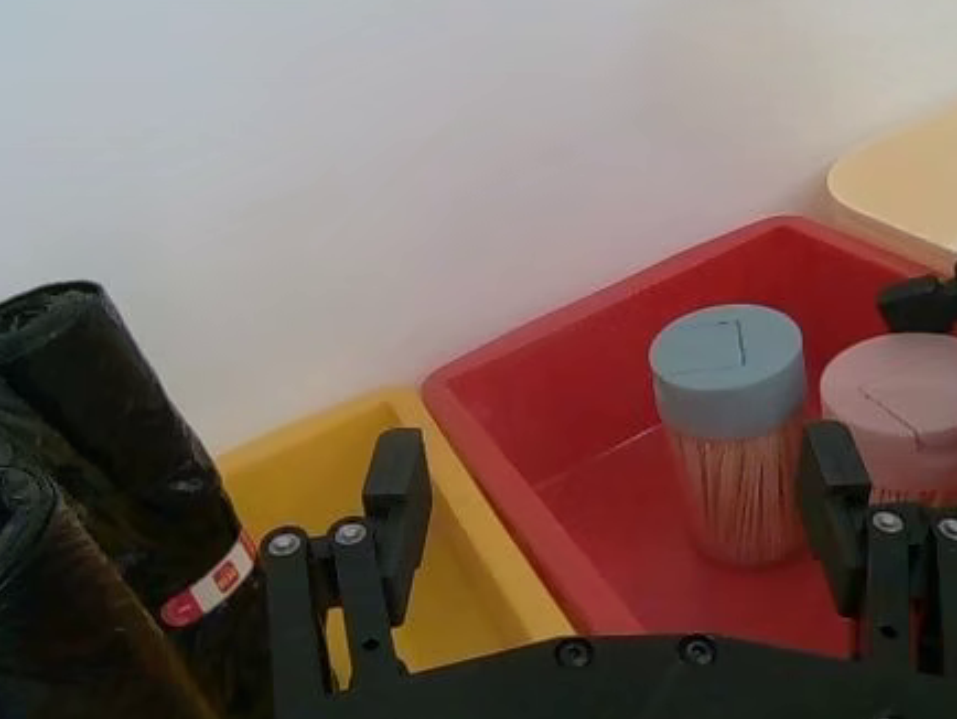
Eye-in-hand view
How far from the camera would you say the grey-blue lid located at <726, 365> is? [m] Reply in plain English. From the lens, the grey-blue lid located at <726, 365> is about 0.279 m away.
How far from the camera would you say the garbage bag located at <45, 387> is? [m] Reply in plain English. From the lens, the garbage bag located at <45, 387> is about 0.201 m away.
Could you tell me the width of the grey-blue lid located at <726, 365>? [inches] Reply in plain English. Width-wise, the grey-blue lid located at <726, 365> comes in at 1.9 in.
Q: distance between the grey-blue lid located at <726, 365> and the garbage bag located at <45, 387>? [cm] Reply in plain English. From the grey-blue lid located at <726, 365> to the garbage bag located at <45, 387> it is 18.8 cm.
